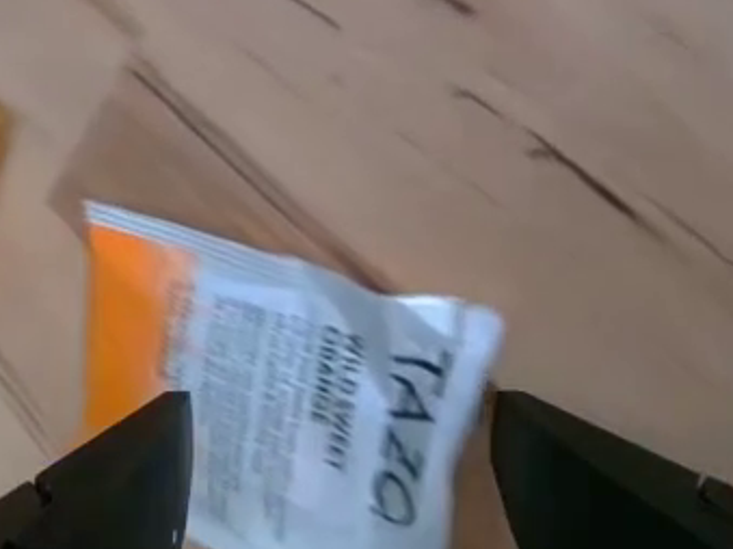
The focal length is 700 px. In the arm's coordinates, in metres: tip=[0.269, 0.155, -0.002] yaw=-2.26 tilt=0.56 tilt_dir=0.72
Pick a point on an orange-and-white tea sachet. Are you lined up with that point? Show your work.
Orange-and-white tea sachet: pixel (299, 450)
Spot straight below the gripper: (398, 386)
Error right in the picture: about -0.019 m
Error up in the picture: about -0.017 m
Picture right, in the arm's axes = (cos(yaw), sin(yaw)) = (cos(-2.26), sin(-2.26)) = (-0.636, -0.772)
Picture up, in the arm's axes = (-sin(yaw), cos(yaw)) = (0.772, -0.636)
Move = error right * picture right + error up * picture up = -0.019 * (-0.636, -0.772) + (-0.017) * (0.772, -0.636) = (-0.001, 0.025) m
Target = tip + move = (0.269, 0.155) + (-0.001, 0.025) = (0.268, 0.180) m
Length of the move = sqrt((-0.001)^2 + 0.025^2) = 0.025 m
Lined up (within 0.02 m)? 0.025 >= 0.02, so no
